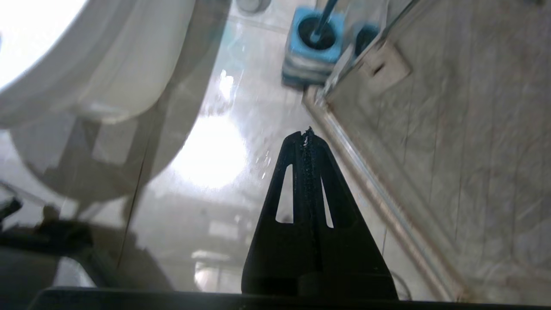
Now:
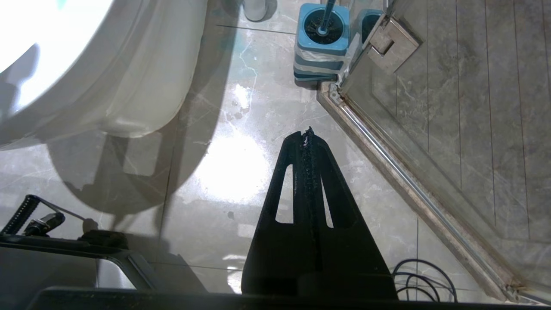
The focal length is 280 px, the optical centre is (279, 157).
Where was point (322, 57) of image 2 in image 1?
[312, 62]
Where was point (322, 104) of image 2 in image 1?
[307, 108]
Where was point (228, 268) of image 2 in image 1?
[196, 264]
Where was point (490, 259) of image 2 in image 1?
[447, 272]
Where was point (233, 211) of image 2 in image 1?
[206, 208]
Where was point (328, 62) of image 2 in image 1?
[318, 67]
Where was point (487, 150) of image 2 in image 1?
[457, 172]
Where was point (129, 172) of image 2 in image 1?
[98, 159]
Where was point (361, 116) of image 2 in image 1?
[343, 125]
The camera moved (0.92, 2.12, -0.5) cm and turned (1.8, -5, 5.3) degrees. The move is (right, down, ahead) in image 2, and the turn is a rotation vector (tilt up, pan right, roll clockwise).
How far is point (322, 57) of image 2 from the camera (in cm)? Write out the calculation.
In image 1: (312, 62)
Lens distortion: small
Corrected for the turn = (312, 62) rotated by (-1.8, 5, -5.3) degrees = (328, 67)
Shift in y = 67 - 57 = 10 px
Pixels from centre = 67 - 157 = -90 px
Depth = (focal length * move down - pixels from centre * move ahead) / shift = (280 * 2.12 - (-90) * (-0.5)) / 10 = (593.6 - 45) / 10 = 548.6 / 10 = 54.9 cm
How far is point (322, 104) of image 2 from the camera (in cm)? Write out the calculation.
In image 1: (307, 108)
Lens distortion: small
Corrected for the turn = (307, 108) rotated by (-1.8, 5, -5.3) degrees = (327, 113)
Shift in y = 113 - 104 = 9 px, too small to triangulate
Depth by eye: about 68.0 cm
